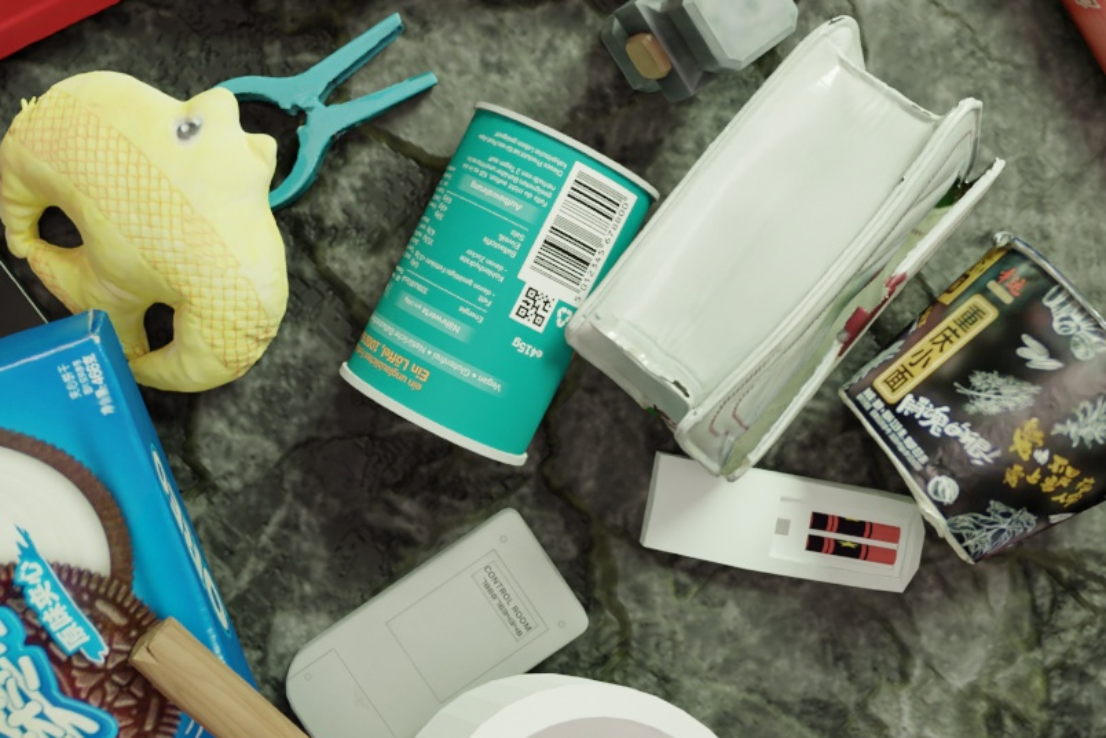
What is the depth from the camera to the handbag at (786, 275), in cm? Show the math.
Opposite edges: (982, 102), (683, 451)
Real size across the line of sight ~ 21.6 cm
Size in pixels = sqrt((982 - 683)**2 + (451 - 102)**2) = 460 px
Focal length ~ 1260 px
Depth = focal length * real size / size in pixels = 1260 * 21.6 / 460 = 59.2 cm
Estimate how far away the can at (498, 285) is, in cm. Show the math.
Opposite edges: (569, 136), (420, 428)
Real size across the line of sight ~ 15.8 cm
Size in pixels = sqrt((569 - 420)**2 + (428 - 136)**2) = 328 px
Depth = focal length * real size / size in pixels = 1260 * 15.8 / 328 = 60.7 cm
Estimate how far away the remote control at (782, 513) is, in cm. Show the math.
Opposite edges: (646, 500), (922, 552)
Real size across the line of sight ~ 14.5 cm
Size in pixels = sqrt((922 - 646)**2 + (552 - 500)**2) = 281 px
Depth = focal length * real size / size in pixels = 1260 * 14.5 / 281 = 65.0 cm
